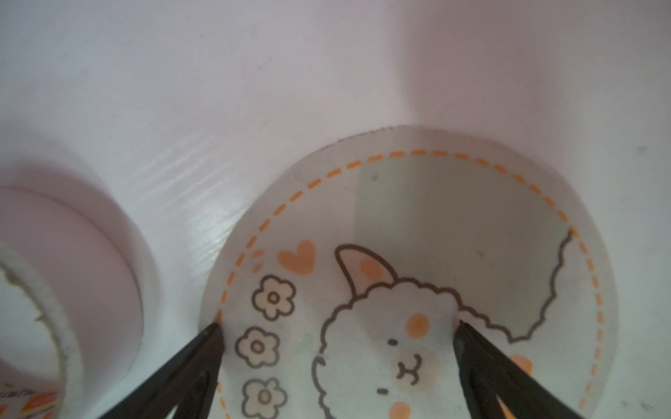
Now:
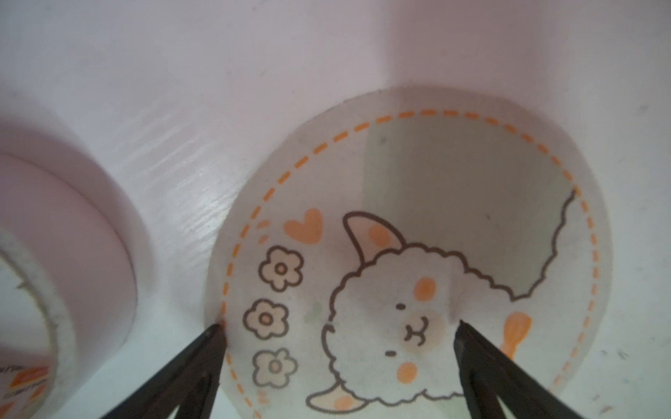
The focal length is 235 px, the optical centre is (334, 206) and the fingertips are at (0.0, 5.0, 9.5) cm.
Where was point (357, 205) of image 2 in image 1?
[349, 238]
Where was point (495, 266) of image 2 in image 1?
[491, 305]
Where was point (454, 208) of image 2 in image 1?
[446, 245]
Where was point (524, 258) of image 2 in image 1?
[520, 299]
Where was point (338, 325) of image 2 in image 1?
[328, 358]
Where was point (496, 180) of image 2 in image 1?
[488, 219]
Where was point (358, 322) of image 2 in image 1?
[349, 356]
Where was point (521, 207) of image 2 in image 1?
[516, 246]
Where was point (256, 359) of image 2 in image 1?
[246, 388]
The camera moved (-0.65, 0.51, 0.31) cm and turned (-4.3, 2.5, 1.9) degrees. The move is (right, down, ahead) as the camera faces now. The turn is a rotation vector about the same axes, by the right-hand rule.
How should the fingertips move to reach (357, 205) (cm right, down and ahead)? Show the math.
Match in image 1: (349, 238)
Lens distortion: small
Without the rotation = (349, 238) rotated by (4.3, -2.5, -1.9) degrees = (339, 220)
Parallax in x = 339 − 357 = -18 px
Pixels from centre = 339 − 334 = 5 px
Depth = (focal length × move right − pixels from centre × move ahead) / parallax = (235 × (-0.65) − 5 × 0.31) / (-18) = (-152.75 − 1.55) / (-18) = -154.3 / (-18) = 8.6 cm
Right of the camera = (x − centre x) × depth / focal length = (357 − 334) × 8.6 / 235 = 0.8 cm
Down from the camera = (y − centre y) × depth / focal length = (205 − 206) × 8.6 / 235 = 0.0 cm
Offset = (right, down, depth) − fingertips = (0.8, 0.0, 8.6) − (0.0, 5.0, 9.5) = (0.8, -5.0, -0.9) cm
Would closing now pinch that exact spot? no
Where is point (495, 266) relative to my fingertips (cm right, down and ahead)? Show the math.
Match in image 1: (491, 305)
Lens distortion: small
Without the rotation = (491, 305) rotated by (4.3, -2.5, -1.9) degrees = (475, 278)
Parallax in x = 475 − 495 = -20 px
Pixels from centre = 475 − 334 = 141 px
Depth = (focal length × move right − pixels from centre × move ahead) / parallax = (235 × (-0.65) − 141 × 0.31) / (-20) = (-152.75 − 43.71) / (-20) = -196.46 / (-20) = 9.8 cm
Right of the camera = (x − centre x) × depth / focal length = (495 − 334) × 9.8 / 235 = 6.7 cm
Down from the camera = (y − centre y) × depth / focal length = (266 − 206) × 9.8 / 235 = 2.5 cm
Offset = (right, down, depth) − fingertips = (6.7, 2.5, 9.8) − (0.0, 5.0, 9.5) = (6.7, -2.5, 0.3) cm
Would closing now pinch that exact spot? no
